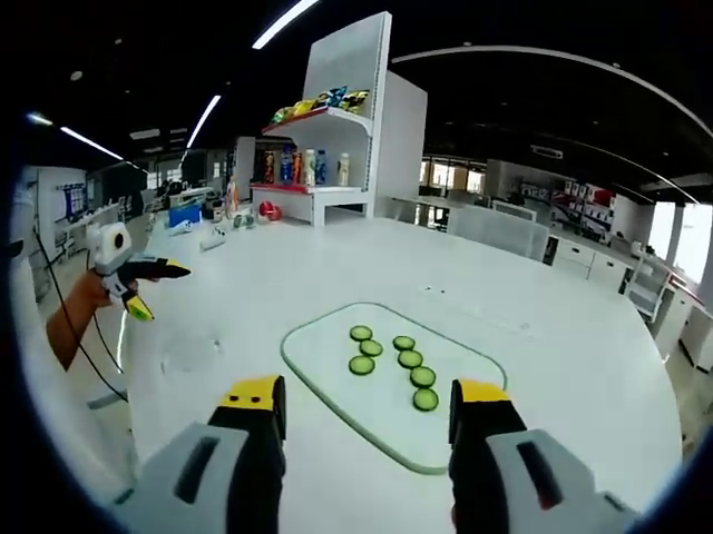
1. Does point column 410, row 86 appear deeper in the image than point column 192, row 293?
Yes.
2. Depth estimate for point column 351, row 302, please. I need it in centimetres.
44.4 centimeters.
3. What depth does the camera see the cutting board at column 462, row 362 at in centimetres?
29.8 centimeters.
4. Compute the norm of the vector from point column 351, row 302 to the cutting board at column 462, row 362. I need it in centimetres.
23.3 centimeters.
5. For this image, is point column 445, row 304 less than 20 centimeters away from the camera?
No.
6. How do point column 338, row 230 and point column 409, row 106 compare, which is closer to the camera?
Point column 338, row 230.
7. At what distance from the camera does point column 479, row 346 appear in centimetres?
33.4 centimeters.
